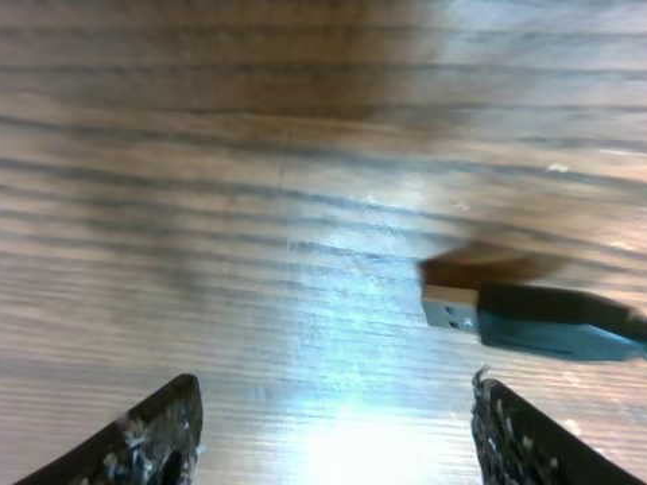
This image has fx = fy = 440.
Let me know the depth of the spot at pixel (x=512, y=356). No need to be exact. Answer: About 109 mm.
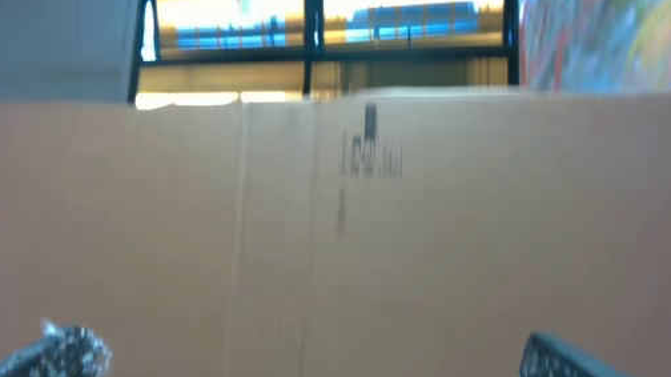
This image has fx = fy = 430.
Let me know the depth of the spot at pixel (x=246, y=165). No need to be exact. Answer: About 793 mm.
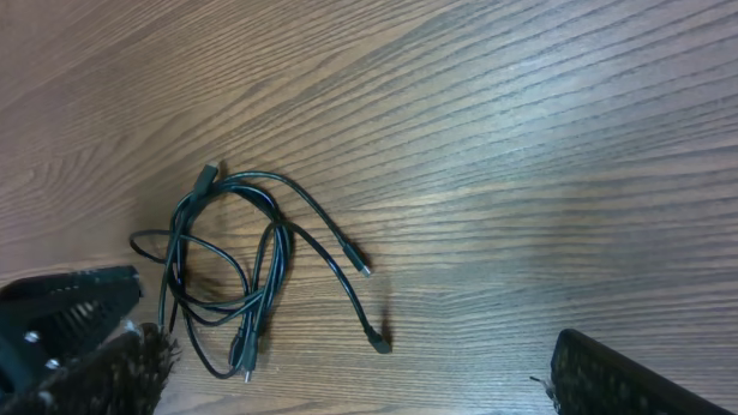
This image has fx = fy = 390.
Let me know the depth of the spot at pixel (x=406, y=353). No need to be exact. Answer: About 303 mm.
